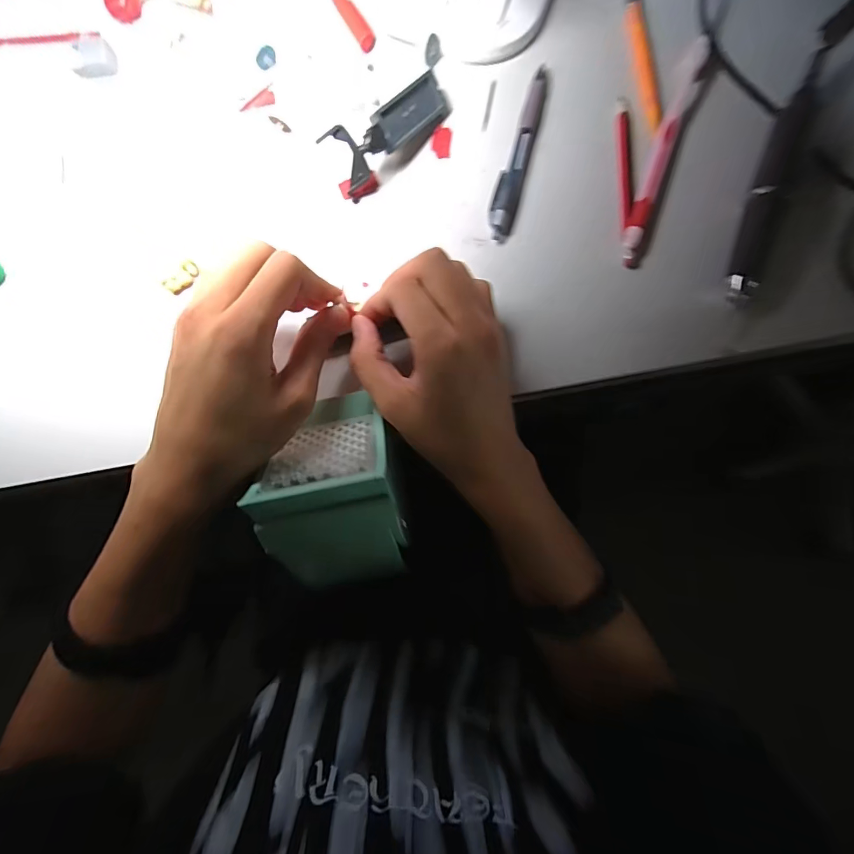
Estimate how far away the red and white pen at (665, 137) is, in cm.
29.7
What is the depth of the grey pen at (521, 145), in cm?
29.9
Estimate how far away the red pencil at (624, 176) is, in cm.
29.8
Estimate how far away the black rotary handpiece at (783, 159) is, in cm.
29.3
